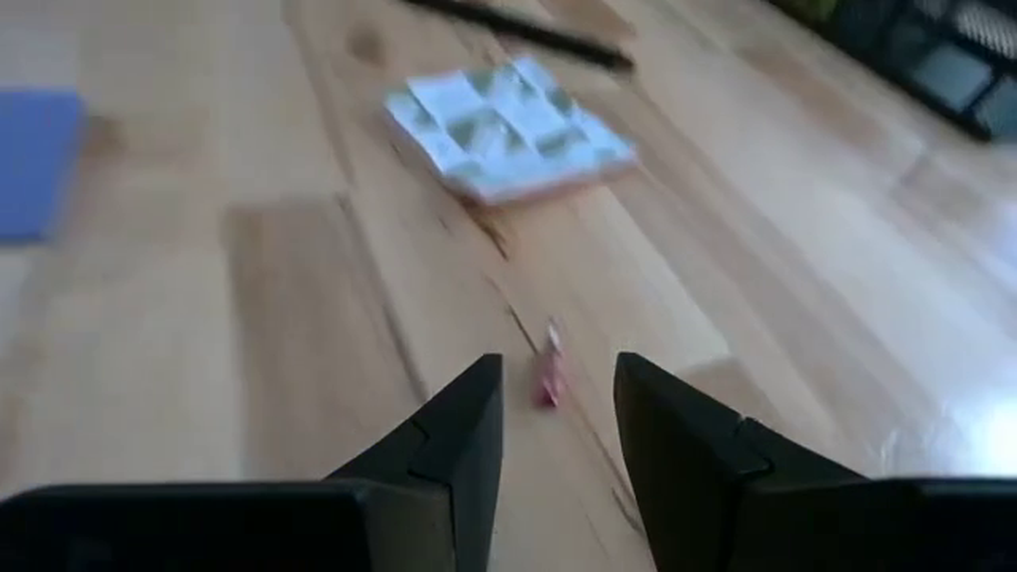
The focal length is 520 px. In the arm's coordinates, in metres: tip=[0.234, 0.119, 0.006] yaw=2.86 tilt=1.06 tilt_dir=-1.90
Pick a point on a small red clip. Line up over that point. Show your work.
Small red clip: at (550, 382)
Spot straight below the gripper: (551, 431)
Error right in the picture ≈ 0.000 m
Error up in the picture ≈ 0.014 m
Picture right, in the arm's axes = (cos(yaw), sin(yaw)) = (cos(2.86), sin(2.86)) = (-0.961, 0.278)
Picture up, in the arm's axes = (-sin(yaw), cos(yaw)) = (-0.278, -0.961)
Move = error right × picture right + error up × picture up = 0.000 × (-0.961, 0.278) + 0.014 × (-0.278, -0.961) = (-0.004, -0.013) m
Target = tip + move = (0.234, 0.119) + (-0.004, -0.013) = (0.230, 0.106) m
Length of the move = √((-0.004)² + (-0.013)²) = 0.014 m
Lined up to begin with (within 0.02 m)? 0.014 < 0.02, so yes
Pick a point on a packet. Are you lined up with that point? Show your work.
Packet: at (509, 127)
Spot straight below the gripper: (551, 431)
Error right in the picture ≈ -0.012 m
Error up in the picture ≈ 0.125 m
Picture right, in the arm's axes = (cos(yaw), sin(yaw)) = (cos(2.86), sin(2.86)) = (-0.961, 0.278)
Picture up, in the arm's axes = (-sin(yaw), cos(yaw)) = (-0.278, -0.961)
Move = error right × picture right + error up × picture up = -0.012 × (-0.961, 0.278) + 0.125 × (-0.278, -0.961) = (-0.023, -0.123) m
Target = tip + move = (0.234, 0.119) + (-0.023, -0.123) = (0.211, -0.004) m
Length of the move = √((-0.023)² + (-0.123)²) = 0.125 m
Lined up (within 0.02 m)? 0.125 ≥ 0.02, so no
